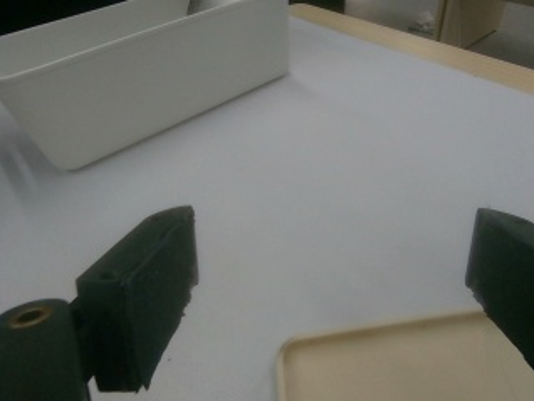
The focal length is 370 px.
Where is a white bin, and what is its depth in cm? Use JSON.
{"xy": [101, 76], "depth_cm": 29.4}
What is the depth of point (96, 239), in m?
0.27
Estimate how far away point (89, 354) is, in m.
0.07
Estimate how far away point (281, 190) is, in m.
0.29
